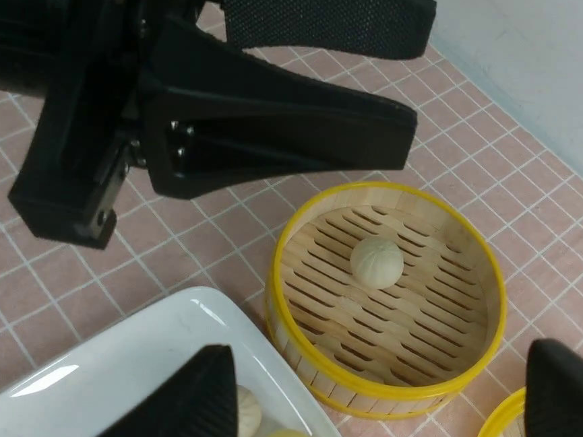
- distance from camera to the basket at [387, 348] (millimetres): 569
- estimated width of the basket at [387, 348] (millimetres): 231
